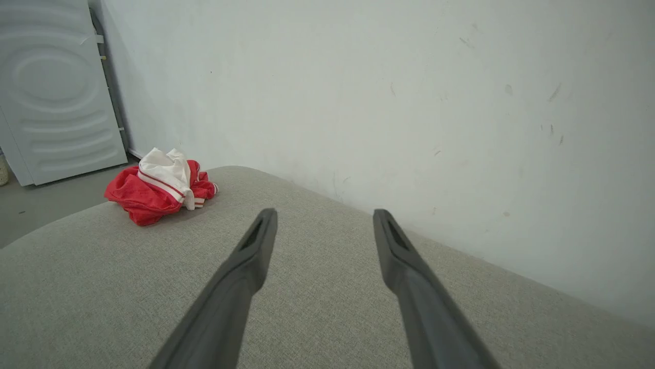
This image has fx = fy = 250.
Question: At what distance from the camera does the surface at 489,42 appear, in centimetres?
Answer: Estimated at 40.2 centimetres.

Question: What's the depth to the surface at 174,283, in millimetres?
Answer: Looks like 299 millimetres.

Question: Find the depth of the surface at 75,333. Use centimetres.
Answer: Roughly 24.7 centimetres.

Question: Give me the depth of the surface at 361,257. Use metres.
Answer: Its depth is about 0.365 metres.

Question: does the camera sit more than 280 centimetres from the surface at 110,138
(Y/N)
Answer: N

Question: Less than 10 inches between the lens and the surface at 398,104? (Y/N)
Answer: N

